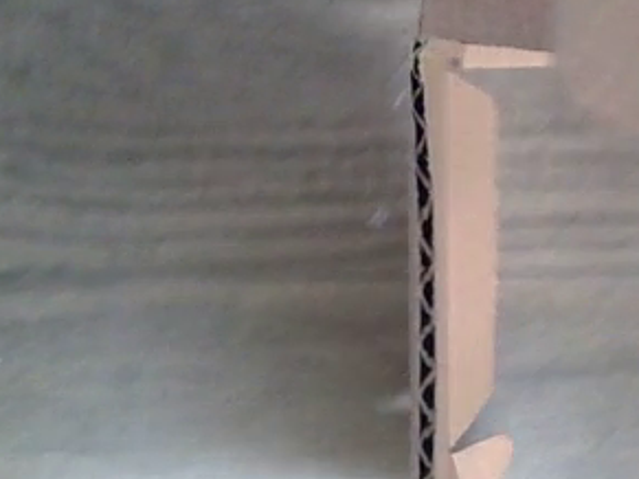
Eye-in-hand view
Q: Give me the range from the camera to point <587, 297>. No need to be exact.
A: I'd estimate 13 in.
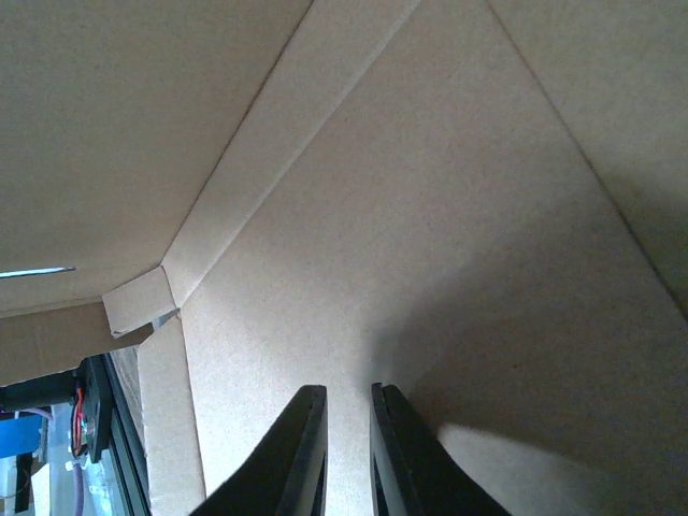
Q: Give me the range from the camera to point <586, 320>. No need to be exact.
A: I'd estimate 3 in.
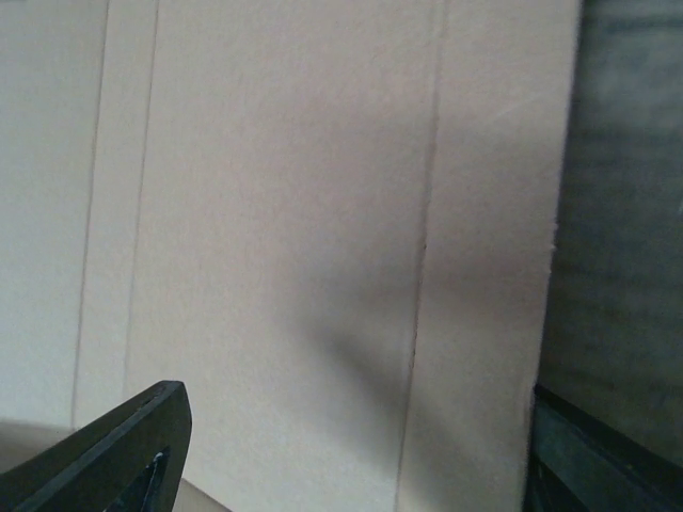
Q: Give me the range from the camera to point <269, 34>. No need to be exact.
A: I'd estimate 6 in.
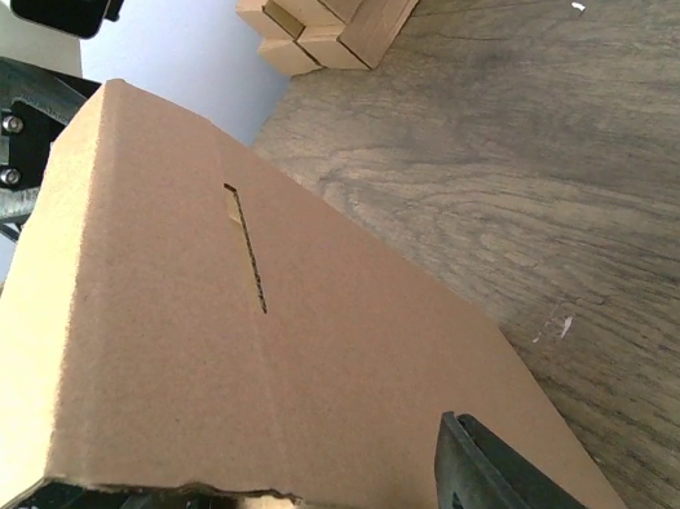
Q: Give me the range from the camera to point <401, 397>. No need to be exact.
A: I'd estimate 5 in.
